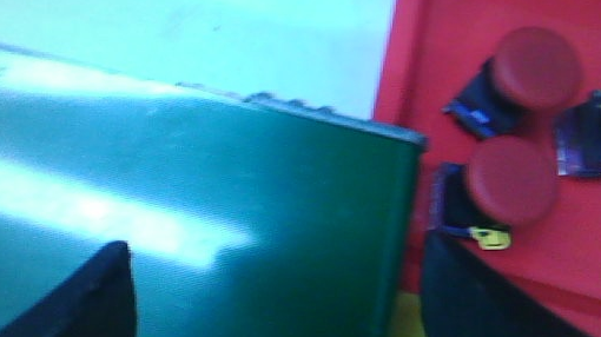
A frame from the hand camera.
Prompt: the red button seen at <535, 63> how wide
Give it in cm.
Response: 3.8

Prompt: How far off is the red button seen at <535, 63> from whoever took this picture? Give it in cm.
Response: 25.6

